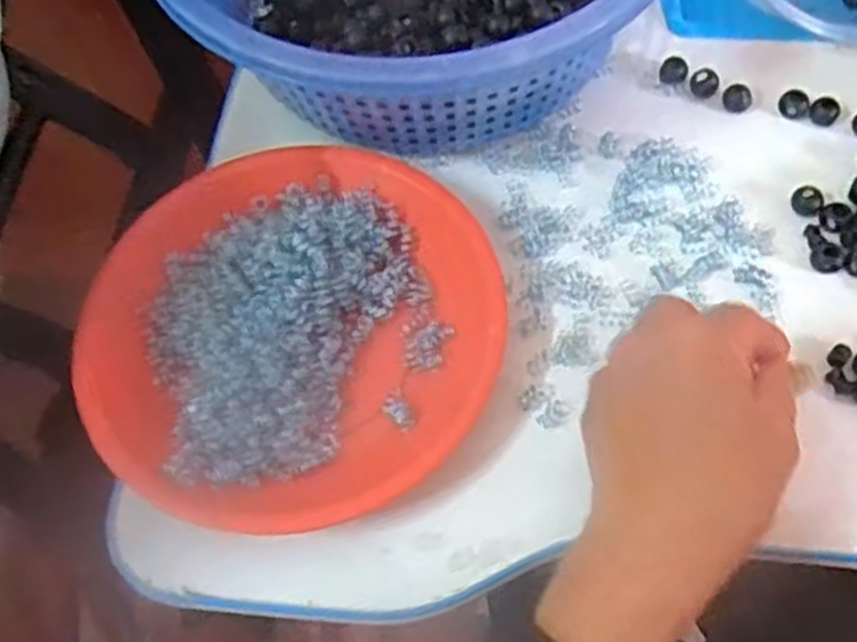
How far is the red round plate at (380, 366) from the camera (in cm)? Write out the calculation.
Edge pixels: (74, 339), (507, 339)
Actual span ≈ 20.7 cm
Span in pixels = 507 - 74 = 433 px
Focal length ≈ 860 px
Depth = focal length · actual span / span in pixels = 860 · 20.7 / 433 = 41.1 cm
